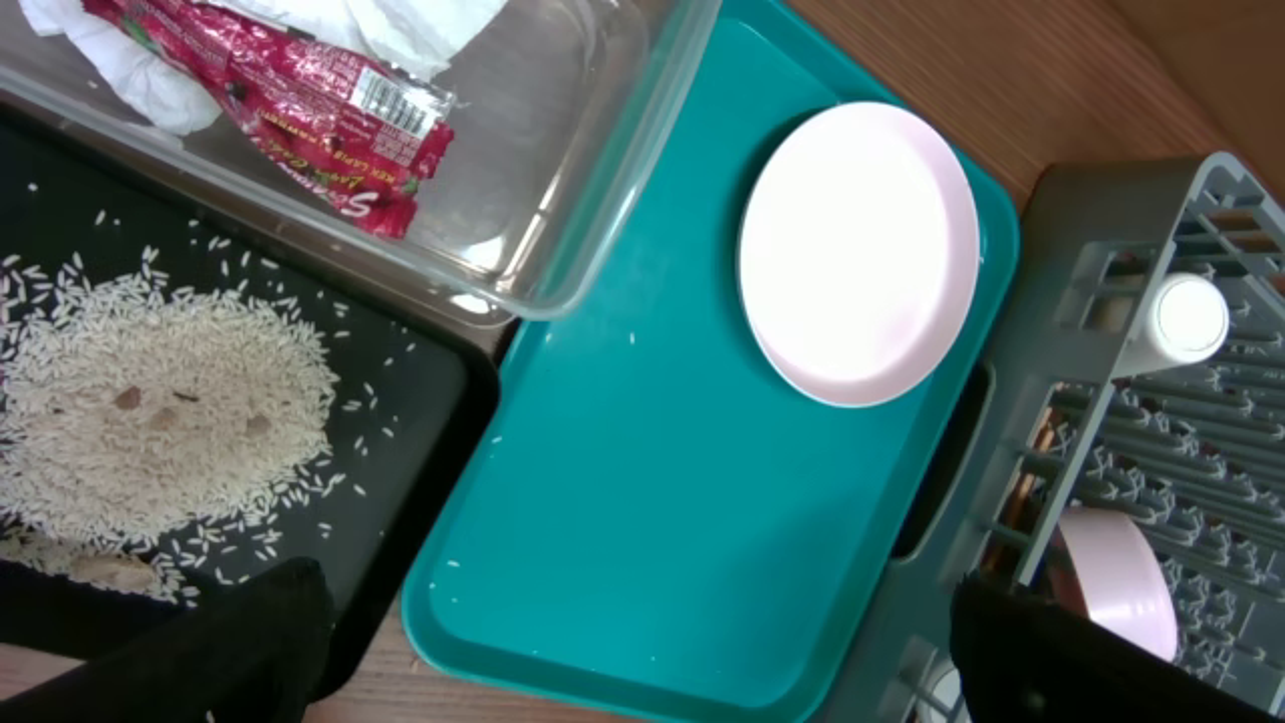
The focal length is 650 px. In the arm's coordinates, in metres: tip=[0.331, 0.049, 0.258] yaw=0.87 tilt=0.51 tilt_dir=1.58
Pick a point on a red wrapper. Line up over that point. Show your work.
Red wrapper: pixel (346, 123)
Where the gripper would land: (444, 365)
Gap right in the image ≈ -0.041 m
Gap up in the image ≈ 0.109 m
Image right, in the arm's axes = (cos(yaw), sin(yaw)) = (cos(0.87), sin(0.87)) = (0.645, 0.764)
Image up, in the arm's axes = (-sin(yaw), cos(yaw)) = (-0.764, 0.645)
Move = gap right × image right + gap up × image up = -0.041 × (0.645, 0.764) + 0.109 × (-0.764, 0.645) = (-0.110, 0.039) m
Target = tip + move = (0.331, 0.049) + (-0.110, 0.039) = (0.221, 0.088) m
Length of the move = √((-0.110)² + 0.039²) = 0.117 m
Lined up before the move (within 0.02 m)? 0.117 ≥ 0.02, so no
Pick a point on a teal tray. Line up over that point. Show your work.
Teal tray: pixel (639, 583)
Where the gripper would land: (444, 365)
Gap right in the image ≈ 0.110 m
Gap up in the image ≈ -0.140 m
Image right, in the arm's axes = (cos(yaw), sin(yaw)) = (cos(0.87), sin(0.87)) = (0.645, 0.764)
Image up, in the arm's axes = (-sin(yaw), cos(yaw)) = (-0.764, 0.645)
Move = gap right × image right + gap up × image up = 0.110 × (0.645, 0.764) + (-0.140) × (-0.764, 0.645) = (0.178, -0.006) m
Target = tip + move = (0.331, 0.049) + (0.178, -0.006) = (0.509, 0.043) m
Length of the move = √(0.178² + (-0.006)²) = 0.178 m
Lined up before the move (within 0.02 m)? 0.178 ≥ 0.02, so no
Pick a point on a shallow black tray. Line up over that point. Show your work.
Shallow black tray: pixel (65, 619)
Where the gripper would land: (444, 365)
Gap right in the image ≈ -0.166 m
Gap up in the image ≈ -0.106 m
Image right, in the arm's axes = (cos(yaw), sin(yaw)) = (cos(0.87), sin(0.87)) = (0.645, 0.764)
Image up, in the arm's axes = (-sin(yaw), cos(yaw)) = (-0.764, 0.645)
Move = gap right × image right + gap up × image up = -0.166 × (0.645, 0.764) + (-0.106) × (-0.764, 0.645) = (-0.026, -0.195) m
Target = tip + move = (0.331, 0.049) + (-0.026, -0.195) = (0.305, -0.146) m
Length of the move = √((-0.026)² + (-0.195)²) = 0.197 m
Lined up before the move (within 0.02 m)? 0.197 ≥ 0.02, so no
